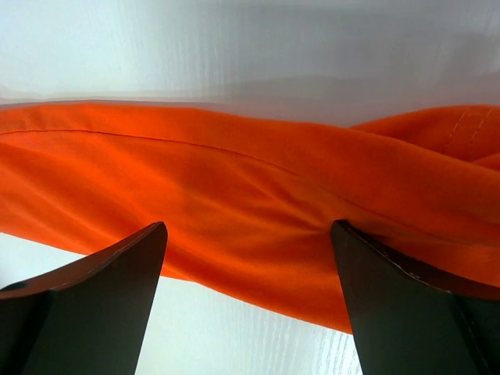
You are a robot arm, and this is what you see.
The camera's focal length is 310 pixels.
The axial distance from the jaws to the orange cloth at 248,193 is 0.4 inches.
